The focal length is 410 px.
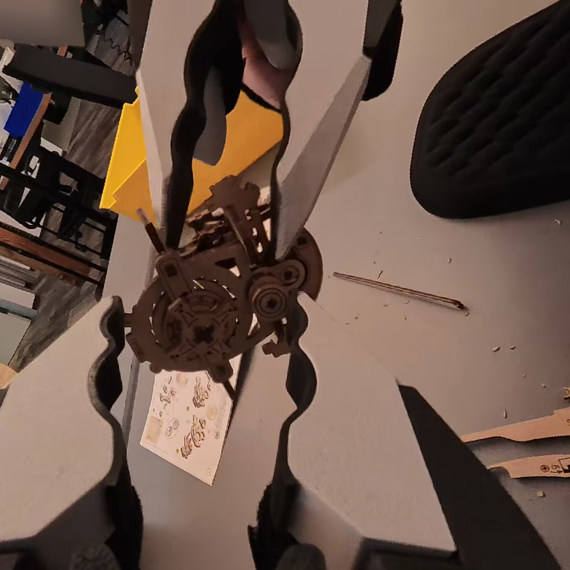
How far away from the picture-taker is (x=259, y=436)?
32.3 cm

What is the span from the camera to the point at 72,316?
2980 millimetres

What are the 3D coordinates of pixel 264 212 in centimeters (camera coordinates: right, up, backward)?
(-1.0, 2.5, -15.0)

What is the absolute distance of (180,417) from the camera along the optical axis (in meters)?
0.395

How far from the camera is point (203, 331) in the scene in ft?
0.461

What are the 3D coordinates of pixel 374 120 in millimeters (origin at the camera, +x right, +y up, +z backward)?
(68, 136, -390)

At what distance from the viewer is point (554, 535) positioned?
7.66 inches

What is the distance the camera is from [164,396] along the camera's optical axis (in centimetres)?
42.5

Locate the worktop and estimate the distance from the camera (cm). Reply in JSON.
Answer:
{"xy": [512, 256], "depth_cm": 26.3}

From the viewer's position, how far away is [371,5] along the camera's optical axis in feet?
0.458

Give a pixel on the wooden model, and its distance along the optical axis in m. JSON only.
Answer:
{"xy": [222, 299], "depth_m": 0.140}

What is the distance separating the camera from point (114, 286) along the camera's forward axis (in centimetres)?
66.5
